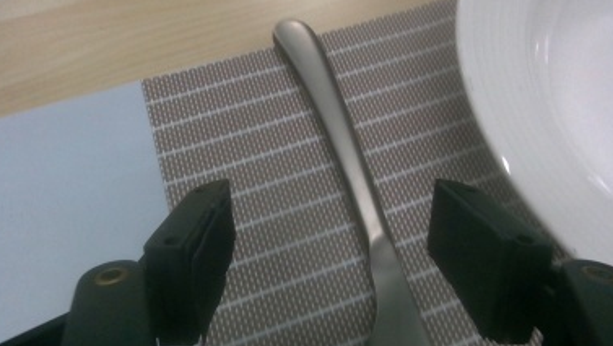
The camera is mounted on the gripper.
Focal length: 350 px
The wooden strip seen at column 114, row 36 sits 19 cm from the camera.
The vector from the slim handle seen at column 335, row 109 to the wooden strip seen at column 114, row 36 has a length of 13 cm.
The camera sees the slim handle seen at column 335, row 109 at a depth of 15 cm.
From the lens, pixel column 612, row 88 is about 15 cm away.
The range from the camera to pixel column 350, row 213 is 13 cm.
